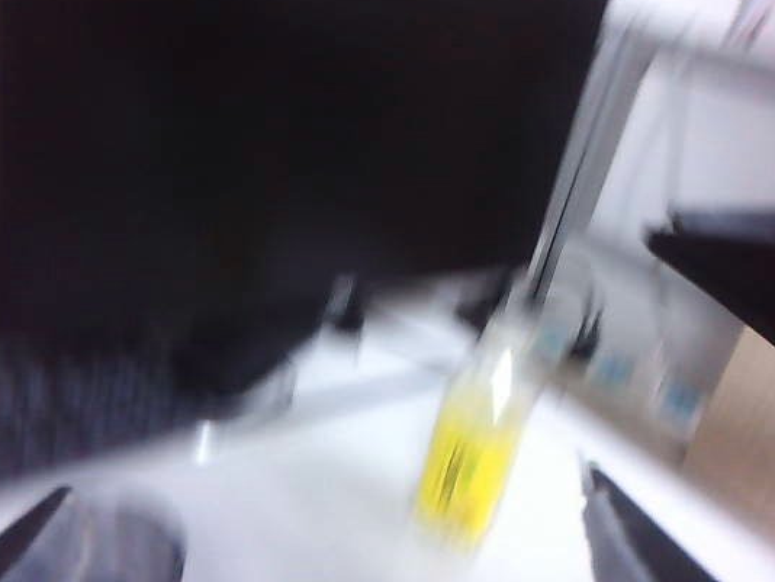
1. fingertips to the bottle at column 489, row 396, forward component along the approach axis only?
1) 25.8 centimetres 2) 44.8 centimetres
1
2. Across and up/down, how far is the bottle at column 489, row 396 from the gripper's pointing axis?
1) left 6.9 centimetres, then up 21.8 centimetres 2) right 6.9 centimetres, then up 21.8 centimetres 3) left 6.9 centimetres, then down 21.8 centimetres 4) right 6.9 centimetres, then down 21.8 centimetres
4
